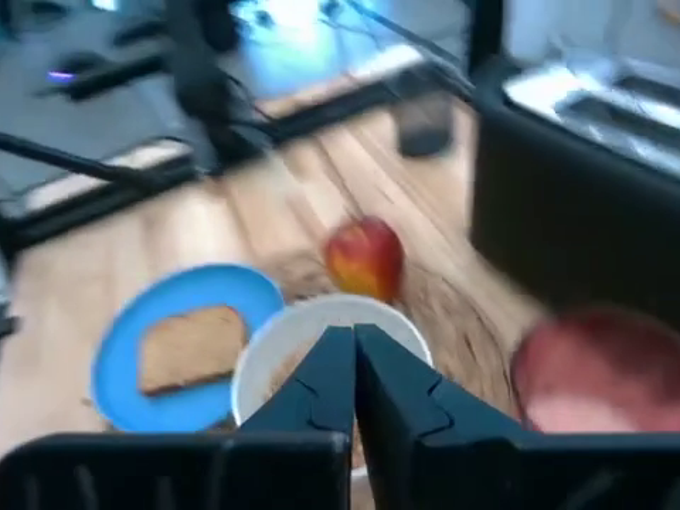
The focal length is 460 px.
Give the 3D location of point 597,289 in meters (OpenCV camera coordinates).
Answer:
(0.201, 0.027, 0.368)

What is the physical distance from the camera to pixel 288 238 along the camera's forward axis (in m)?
0.584

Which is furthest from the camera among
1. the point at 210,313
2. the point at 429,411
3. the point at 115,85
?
the point at 115,85

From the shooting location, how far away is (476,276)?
488 mm

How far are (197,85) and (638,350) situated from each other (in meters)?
0.599

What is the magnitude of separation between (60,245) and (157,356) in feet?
1.140

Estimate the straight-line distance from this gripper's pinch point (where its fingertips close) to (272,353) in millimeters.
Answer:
279

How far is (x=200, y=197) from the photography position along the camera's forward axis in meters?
0.683

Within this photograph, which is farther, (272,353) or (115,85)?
(115,85)

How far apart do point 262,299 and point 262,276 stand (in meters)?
0.024

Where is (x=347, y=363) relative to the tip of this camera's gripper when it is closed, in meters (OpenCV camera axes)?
(-0.003, 0.000, -0.029)

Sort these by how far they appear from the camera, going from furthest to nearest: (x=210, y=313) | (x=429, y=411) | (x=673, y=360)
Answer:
(x=210, y=313) > (x=673, y=360) > (x=429, y=411)

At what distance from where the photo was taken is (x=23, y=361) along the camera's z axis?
51.2 cm

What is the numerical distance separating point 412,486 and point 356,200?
1.840 ft

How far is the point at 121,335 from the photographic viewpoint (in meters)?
0.460

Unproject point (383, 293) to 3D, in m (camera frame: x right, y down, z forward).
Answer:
(0.039, 0.036, 0.426)

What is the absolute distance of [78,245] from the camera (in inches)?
25.69

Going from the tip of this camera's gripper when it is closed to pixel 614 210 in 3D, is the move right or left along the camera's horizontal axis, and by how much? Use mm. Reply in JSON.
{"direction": "right", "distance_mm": 183}

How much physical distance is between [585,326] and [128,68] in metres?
1.092

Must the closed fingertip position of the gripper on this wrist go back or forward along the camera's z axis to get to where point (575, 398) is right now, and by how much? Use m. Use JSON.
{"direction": "forward", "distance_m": 0.134}

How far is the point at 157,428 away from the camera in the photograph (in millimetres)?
389

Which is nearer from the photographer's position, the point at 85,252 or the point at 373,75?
the point at 85,252

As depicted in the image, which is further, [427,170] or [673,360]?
[427,170]

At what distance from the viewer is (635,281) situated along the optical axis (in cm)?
33.3

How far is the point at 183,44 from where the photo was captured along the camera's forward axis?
61.8cm

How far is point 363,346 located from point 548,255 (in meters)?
0.352

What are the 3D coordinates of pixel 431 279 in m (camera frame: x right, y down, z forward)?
(0.094, 0.026, 0.484)
